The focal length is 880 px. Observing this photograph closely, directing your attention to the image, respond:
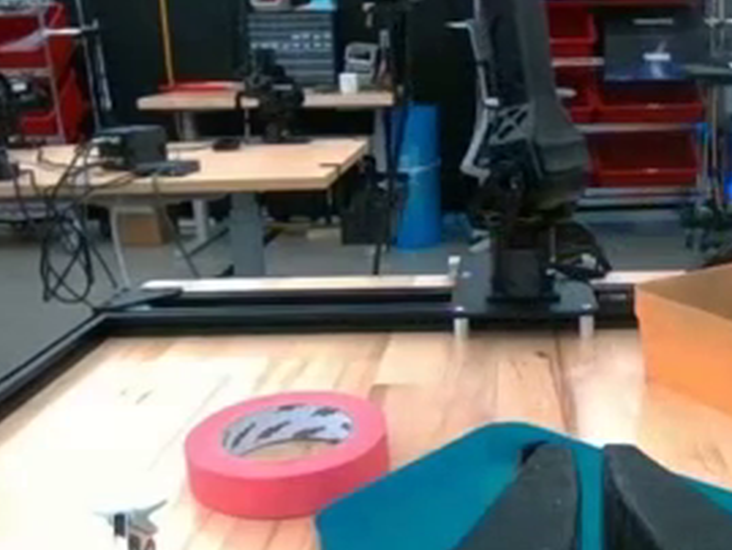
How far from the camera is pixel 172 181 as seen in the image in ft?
6.75

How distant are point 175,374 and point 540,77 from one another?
37.0 centimetres

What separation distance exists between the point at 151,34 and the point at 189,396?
4326mm

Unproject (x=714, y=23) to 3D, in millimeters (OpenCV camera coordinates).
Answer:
(1511, -1098, 3708)

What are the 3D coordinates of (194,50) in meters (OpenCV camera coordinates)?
(-0.827, -1.113, 4.693)

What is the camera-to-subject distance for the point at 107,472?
554 mm

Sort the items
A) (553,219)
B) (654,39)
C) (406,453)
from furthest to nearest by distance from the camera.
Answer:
(654,39) → (553,219) → (406,453)

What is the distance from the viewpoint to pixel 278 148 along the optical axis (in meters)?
2.53

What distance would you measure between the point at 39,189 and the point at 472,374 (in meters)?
1.67

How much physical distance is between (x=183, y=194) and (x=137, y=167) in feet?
0.78

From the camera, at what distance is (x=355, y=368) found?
27.17 inches

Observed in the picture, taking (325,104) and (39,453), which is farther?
(325,104)

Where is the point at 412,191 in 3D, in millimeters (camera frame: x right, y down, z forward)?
(220, -364, 3972)

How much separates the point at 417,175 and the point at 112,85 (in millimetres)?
1753

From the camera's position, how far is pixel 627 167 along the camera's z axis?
4.20 m

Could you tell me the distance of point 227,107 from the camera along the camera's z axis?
4340 mm

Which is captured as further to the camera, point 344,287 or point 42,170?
point 42,170

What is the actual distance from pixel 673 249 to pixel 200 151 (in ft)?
6.00

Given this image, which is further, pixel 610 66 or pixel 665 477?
pixel 610 66

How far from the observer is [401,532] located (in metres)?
0.37

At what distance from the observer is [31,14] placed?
4668 millimetres

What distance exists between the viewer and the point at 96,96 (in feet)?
15.60

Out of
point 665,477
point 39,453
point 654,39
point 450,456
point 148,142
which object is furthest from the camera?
point 654,39
